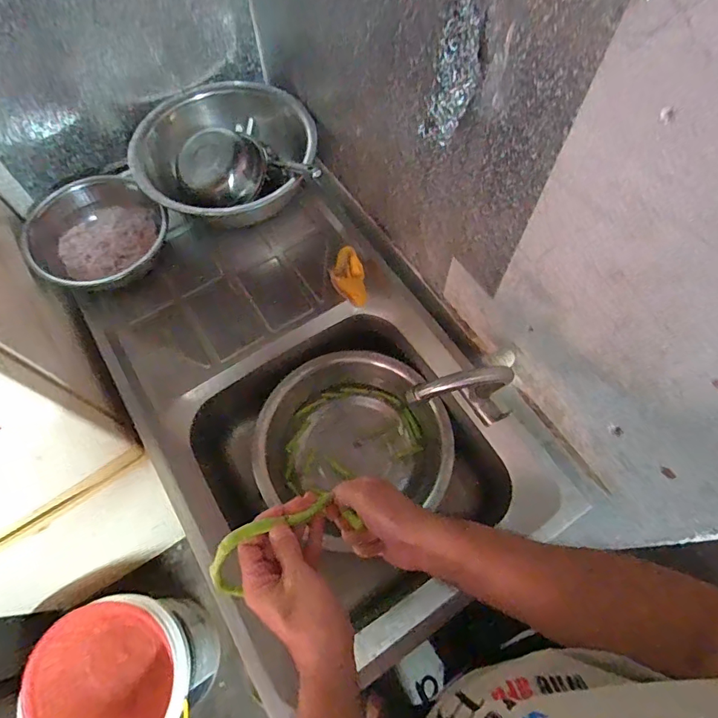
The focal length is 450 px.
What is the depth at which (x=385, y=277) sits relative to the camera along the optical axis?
82.7 cm

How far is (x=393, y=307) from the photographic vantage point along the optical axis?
0.806 meters

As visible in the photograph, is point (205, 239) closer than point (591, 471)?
No

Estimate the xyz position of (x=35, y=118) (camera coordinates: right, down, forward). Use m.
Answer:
(-0.577, -0.429, 0.800)

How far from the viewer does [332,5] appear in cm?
63.6

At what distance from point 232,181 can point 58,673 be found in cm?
112.2

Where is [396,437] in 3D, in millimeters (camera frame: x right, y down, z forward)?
(72, 153, 870)

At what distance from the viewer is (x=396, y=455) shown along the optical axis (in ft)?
2.850

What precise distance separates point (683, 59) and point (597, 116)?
73mm

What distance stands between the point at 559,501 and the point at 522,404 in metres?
0.155

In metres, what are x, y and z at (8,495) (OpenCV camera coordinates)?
(-0.487, 0.189, 0.623)

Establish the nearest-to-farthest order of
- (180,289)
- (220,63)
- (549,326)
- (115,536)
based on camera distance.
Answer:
(549,326)
(180,289)
(220,63)
(115,536)

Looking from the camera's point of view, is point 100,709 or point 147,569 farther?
point 147,569

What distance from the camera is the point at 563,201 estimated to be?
445 mm

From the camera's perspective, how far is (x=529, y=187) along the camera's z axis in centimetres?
47.6

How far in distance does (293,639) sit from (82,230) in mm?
819

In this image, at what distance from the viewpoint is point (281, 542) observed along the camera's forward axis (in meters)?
0.414

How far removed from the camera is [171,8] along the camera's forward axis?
0.801m

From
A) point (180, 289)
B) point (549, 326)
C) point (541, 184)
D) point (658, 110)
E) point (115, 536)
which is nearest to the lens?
point (658, 110)

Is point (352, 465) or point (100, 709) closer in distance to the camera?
point (352, 465)

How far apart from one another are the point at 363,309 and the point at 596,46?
1.669 feet

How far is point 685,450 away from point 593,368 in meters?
0.124

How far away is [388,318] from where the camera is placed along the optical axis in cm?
80.4
